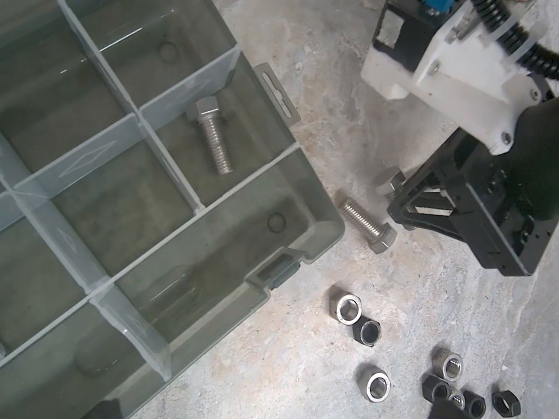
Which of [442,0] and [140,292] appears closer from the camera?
[442,0]

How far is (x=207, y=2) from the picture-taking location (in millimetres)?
208

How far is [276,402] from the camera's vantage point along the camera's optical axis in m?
0.255

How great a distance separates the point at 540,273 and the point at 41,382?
463mm

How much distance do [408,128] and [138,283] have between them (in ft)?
0.857

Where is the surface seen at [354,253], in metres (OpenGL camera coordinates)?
(0.065, -0.037, -0.284)

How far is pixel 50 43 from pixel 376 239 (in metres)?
0.268

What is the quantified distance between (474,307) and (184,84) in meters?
0.323

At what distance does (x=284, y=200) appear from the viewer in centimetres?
26.2

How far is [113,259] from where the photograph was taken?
0.223m

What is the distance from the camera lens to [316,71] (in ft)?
0.923

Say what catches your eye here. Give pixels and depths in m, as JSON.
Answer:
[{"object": "sorted screw", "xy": [211, 135], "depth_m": 0.238}, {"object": "loose nuts", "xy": [347, 310], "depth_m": 0.276}, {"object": "organizer case", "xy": [279, 201], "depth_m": 0.261}]

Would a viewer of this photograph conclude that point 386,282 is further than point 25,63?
Yes

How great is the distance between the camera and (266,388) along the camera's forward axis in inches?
9.96

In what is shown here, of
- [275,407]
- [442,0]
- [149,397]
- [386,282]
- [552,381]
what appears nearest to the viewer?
[442,0]

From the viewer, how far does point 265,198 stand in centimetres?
25.9

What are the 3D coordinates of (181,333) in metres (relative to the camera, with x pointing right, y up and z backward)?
(-0.072, -0.085, -0.235)

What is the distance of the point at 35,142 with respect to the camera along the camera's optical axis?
8.41 inches
